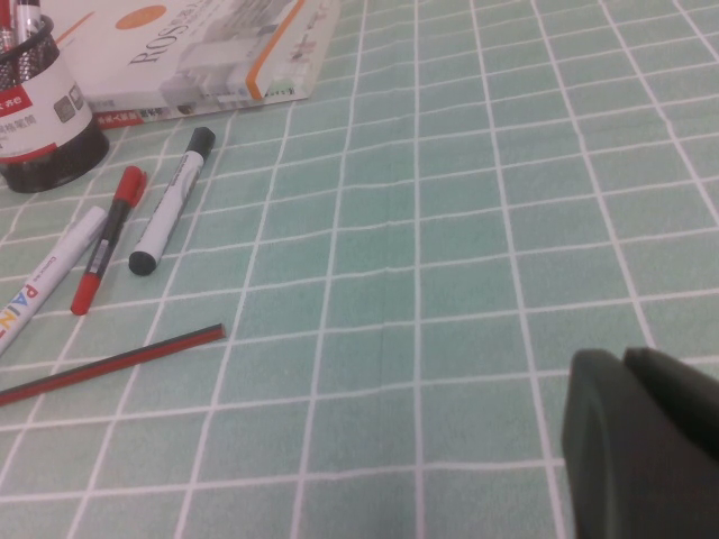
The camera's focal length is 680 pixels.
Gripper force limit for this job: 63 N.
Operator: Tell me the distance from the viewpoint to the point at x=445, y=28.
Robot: about 554 millimetres
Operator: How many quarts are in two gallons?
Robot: Eight quarts
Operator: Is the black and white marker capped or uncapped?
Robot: It looks capped.
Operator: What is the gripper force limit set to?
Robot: 63 N
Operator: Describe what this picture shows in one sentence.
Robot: A green tablecloth with a white grid holds several markers, a thin dark red stick, a holder with pens in it and a white and orange book or box, with part of a dark gripper at the lower right.
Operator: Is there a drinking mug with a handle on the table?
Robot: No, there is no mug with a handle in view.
